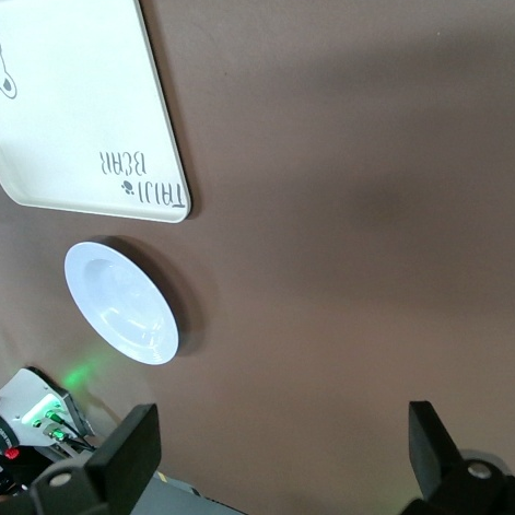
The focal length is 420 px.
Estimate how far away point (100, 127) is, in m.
0.51
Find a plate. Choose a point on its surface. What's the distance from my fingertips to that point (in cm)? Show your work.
Where the fingertips would meet: at (285, 408), depth ≈ 16.4 cm
Plate: at (119, 301), depth ≈ 66.4 cm
Forward = object depth - fingertip depth = 66.4 - 16.4 = 50.0 cm
Right of the fingertips ≈ -29.4 cm
Down from the fingertips ≈ 1.4 cm
Total distance = √(forward² + right² + down²) = √(50.0² + (-29.4)² + 1.4²) = 58.0 cm
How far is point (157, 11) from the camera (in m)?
0.40
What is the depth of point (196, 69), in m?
0.41
